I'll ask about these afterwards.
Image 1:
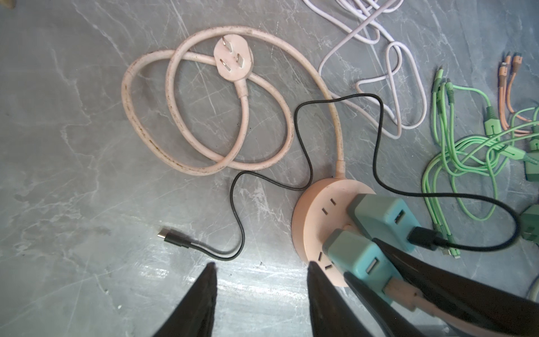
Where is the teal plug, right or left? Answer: right
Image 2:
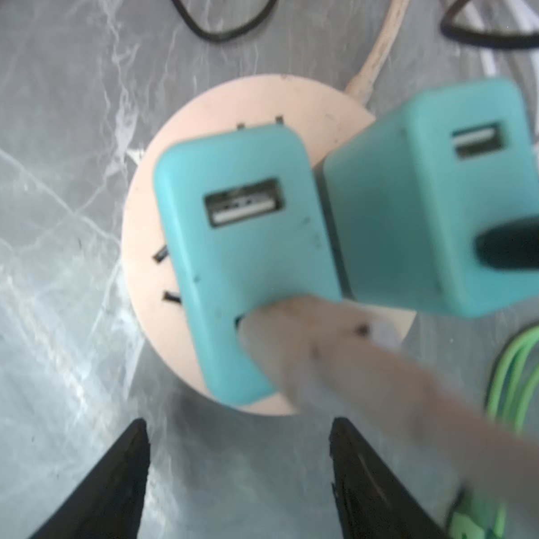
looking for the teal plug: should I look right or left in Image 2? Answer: right
